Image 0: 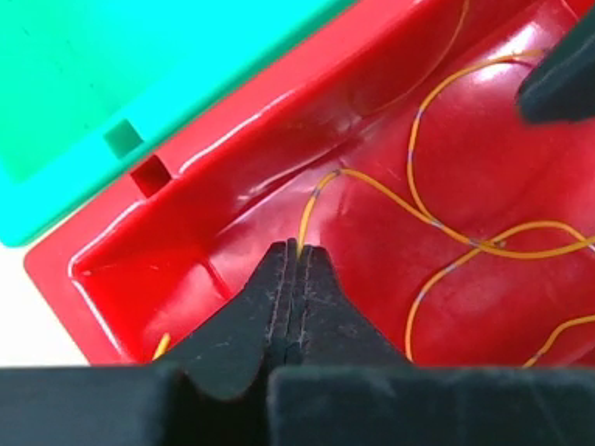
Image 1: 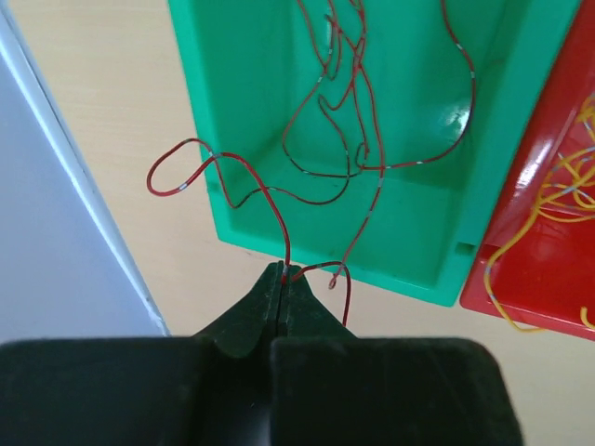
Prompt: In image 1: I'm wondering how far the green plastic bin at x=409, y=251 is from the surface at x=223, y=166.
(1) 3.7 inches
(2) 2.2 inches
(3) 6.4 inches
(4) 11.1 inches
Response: 1

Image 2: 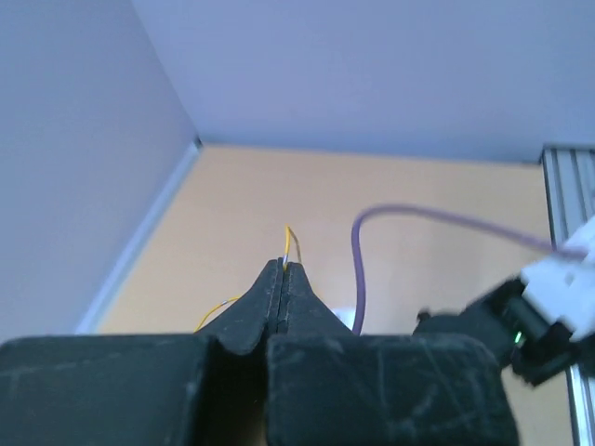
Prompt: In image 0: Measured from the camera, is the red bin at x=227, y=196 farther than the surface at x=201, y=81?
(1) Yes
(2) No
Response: 1

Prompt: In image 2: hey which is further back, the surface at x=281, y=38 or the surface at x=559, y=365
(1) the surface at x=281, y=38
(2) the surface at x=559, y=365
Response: 1

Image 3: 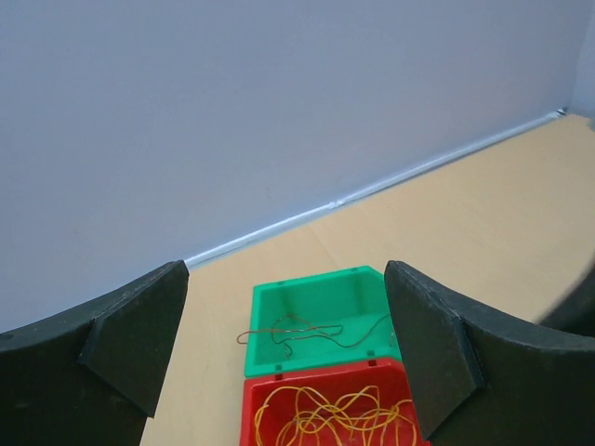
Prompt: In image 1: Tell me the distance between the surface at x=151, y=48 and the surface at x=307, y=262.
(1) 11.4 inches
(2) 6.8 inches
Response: 2

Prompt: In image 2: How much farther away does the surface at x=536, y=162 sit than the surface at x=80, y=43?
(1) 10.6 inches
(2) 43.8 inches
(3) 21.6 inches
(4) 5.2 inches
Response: 4

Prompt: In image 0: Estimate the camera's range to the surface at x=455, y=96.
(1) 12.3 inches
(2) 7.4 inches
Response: 2

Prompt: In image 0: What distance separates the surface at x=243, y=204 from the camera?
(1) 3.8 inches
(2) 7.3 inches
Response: 2

